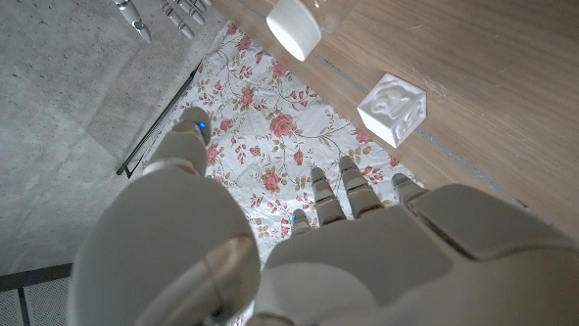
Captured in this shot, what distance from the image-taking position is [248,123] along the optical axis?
2.603 ft

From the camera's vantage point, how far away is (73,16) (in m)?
0.67

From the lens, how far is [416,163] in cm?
47.1

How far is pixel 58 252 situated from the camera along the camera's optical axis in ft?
3.73

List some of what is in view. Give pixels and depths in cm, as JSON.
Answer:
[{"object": "cap", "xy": [294, 24], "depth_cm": 14.1}]

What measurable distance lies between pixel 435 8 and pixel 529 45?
2.32 inches

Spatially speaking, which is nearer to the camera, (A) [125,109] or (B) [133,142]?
(A) [125,109]

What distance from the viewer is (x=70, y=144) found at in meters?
0.87

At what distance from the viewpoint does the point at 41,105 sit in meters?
0.74

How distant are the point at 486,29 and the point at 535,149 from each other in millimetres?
115

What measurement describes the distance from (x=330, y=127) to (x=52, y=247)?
59.21 inches

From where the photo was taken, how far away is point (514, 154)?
21.2 centimetres

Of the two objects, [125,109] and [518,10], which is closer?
[518,10]

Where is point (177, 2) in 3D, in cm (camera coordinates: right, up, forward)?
(-20.5, 27.0, 40.5)

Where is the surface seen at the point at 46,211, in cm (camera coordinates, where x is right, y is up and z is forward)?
(-110.7, -20.6, 96.9)

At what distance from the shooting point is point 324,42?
0.34 metres

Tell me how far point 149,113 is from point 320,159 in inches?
33.23
